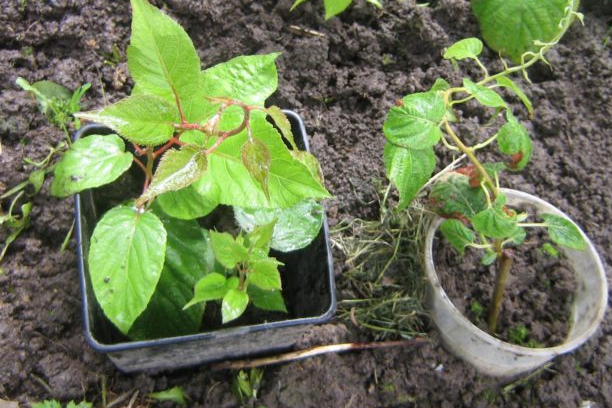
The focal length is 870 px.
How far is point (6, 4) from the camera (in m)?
0.477
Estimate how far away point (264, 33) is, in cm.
51.5
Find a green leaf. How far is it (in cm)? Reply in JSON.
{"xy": [242, 182], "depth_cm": 37.7}
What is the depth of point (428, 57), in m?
0.535
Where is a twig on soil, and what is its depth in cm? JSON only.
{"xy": [314, 352], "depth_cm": 45.2}
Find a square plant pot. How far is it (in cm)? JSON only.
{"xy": [225, 338], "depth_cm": 39.7}
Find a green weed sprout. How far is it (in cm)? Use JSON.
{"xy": [471, 180], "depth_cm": 44.8}
